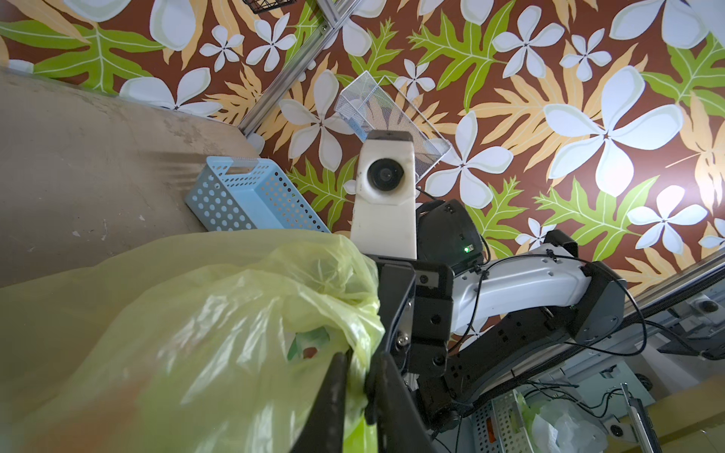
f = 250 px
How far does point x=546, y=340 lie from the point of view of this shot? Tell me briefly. Relative to the camera, point x=546, y=340 sits at a depth of 35.5 cm.
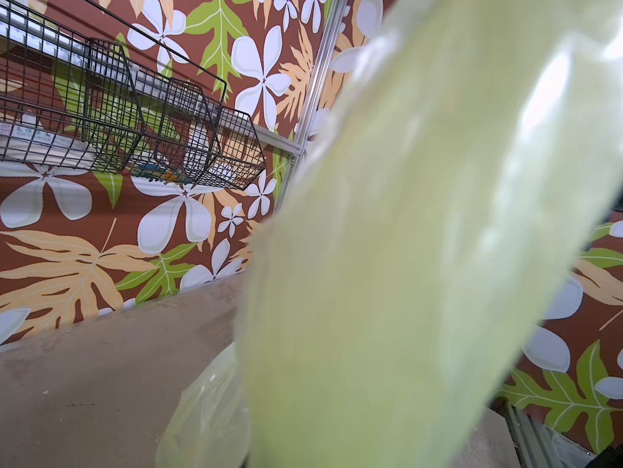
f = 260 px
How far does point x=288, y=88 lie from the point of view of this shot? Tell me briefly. Relative to the camera, point x=288, y=88 sits at a depth of 71.5 cm.
